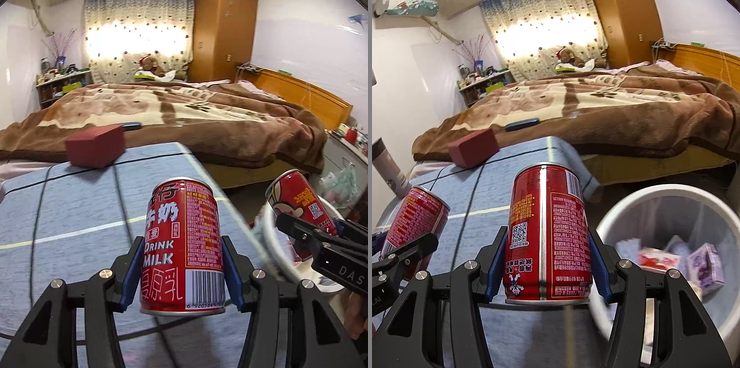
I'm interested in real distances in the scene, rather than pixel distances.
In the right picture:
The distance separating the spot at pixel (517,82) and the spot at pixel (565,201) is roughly 179 cm.
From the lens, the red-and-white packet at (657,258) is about 21 cm away.
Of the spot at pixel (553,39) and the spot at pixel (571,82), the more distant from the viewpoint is the spot at pixel (553,39).
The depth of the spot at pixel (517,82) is 151 cm.
